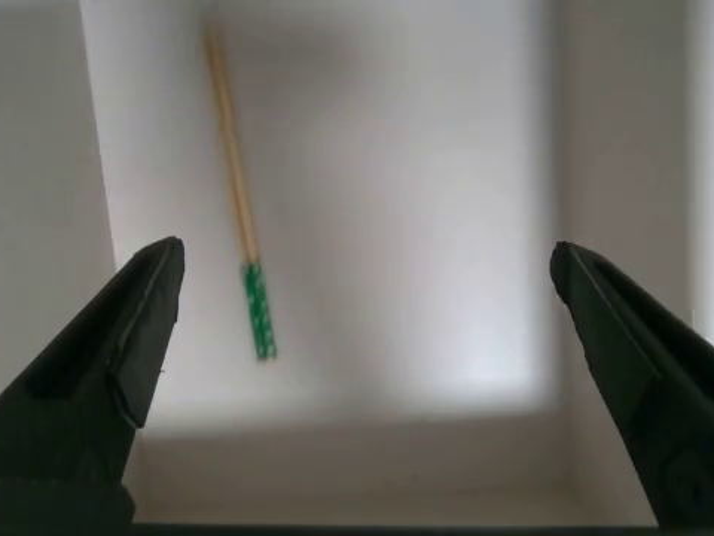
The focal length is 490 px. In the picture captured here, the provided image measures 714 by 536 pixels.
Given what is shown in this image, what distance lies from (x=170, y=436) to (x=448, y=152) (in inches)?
11.44

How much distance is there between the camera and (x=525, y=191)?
344 millimetres

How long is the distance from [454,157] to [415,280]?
89 mm

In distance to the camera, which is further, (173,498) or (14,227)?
(173,498)

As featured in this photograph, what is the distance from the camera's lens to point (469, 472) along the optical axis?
36.3 centimetres

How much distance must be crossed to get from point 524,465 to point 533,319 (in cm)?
10.9

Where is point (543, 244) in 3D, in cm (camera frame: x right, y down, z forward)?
(13.0, -1.6, 34.6)

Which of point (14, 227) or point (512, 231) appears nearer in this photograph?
point (14, 227)

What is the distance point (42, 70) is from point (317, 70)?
0.541 ft

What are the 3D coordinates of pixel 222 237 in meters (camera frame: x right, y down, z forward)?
(-0.099, -0.023, 0.353)

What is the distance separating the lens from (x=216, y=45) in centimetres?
31.9

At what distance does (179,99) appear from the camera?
1.078ft

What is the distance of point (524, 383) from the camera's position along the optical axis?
35.5 cm

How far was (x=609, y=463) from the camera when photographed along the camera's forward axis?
1.025ft

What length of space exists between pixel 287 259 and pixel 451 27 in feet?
0.620

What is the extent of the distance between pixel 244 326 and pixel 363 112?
0.174m

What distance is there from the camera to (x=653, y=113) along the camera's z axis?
238 mm

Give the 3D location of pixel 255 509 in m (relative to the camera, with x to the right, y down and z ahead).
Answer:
(-0.076, 0.180, 0.360)

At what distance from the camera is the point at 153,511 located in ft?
1.161

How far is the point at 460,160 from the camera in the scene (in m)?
0.338
